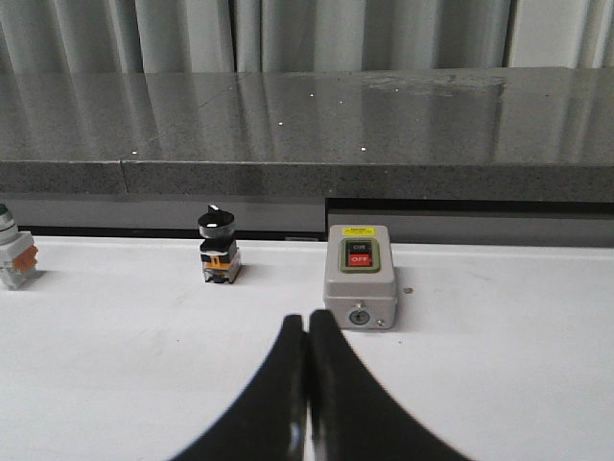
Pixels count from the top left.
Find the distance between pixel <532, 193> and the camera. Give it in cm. 47.1
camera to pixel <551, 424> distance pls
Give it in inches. 12.0
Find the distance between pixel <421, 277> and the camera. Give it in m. 0.463
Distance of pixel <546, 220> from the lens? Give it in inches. 19.6
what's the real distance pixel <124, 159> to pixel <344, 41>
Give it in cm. 68.0
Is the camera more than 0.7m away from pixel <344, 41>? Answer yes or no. yes
